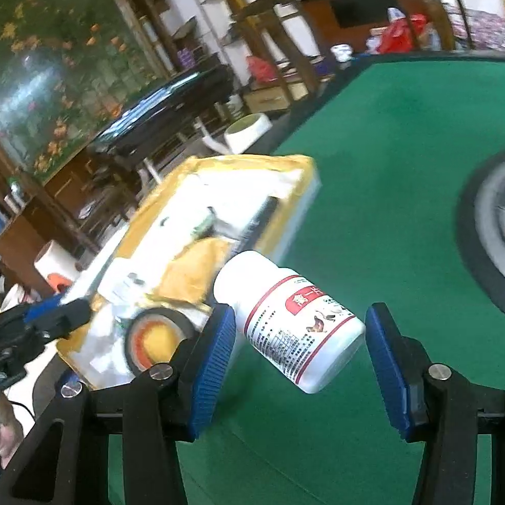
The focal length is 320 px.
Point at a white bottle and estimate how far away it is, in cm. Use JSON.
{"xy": [301, 330], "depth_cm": 10.4}
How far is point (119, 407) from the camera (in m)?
0.061
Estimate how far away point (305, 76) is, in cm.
109.5
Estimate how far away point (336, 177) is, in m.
0.344
